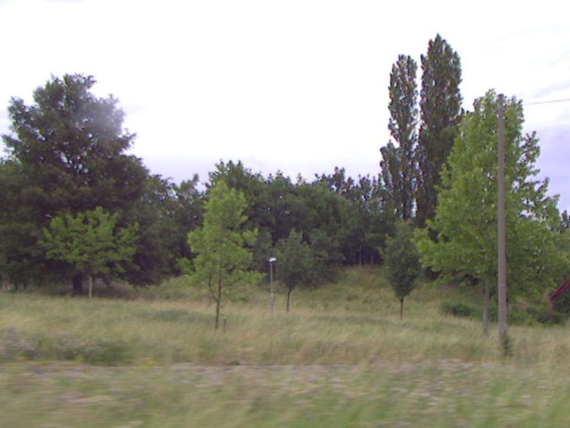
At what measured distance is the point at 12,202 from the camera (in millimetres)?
56442

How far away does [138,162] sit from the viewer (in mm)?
58200

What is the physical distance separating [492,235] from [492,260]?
1792 mm

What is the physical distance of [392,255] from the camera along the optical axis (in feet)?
203

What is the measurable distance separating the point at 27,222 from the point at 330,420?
5107cm

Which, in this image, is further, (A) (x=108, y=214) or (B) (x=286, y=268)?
(B) (x=286, y=268)

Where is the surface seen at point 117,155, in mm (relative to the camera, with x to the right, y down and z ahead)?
(-11217, -3658, 56490)

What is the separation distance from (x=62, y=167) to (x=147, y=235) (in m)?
6.86

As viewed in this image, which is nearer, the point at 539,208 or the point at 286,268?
the point at 539,208

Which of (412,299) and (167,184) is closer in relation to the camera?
(412,299)

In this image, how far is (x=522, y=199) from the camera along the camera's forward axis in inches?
1592

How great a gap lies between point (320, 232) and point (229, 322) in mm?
44002

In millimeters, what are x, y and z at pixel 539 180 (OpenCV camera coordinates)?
(11751, -1432, 39386)

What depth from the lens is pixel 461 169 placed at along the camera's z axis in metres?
38.7

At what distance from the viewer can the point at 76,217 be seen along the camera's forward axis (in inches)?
1913

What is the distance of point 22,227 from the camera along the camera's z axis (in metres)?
53.6

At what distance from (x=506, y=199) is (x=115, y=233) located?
2916cm

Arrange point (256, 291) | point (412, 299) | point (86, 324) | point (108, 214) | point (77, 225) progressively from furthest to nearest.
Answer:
point (412, 299)
point (256, 291)
point (77, 225)
point (108, 214)
point (86, 324)

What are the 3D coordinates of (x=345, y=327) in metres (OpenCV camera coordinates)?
(2.59, 4.75, 36.09)

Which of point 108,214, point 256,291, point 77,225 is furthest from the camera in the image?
point 256,291

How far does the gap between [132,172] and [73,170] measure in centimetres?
406

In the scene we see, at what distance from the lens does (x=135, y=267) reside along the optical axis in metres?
57.4

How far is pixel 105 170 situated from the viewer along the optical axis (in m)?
56.8
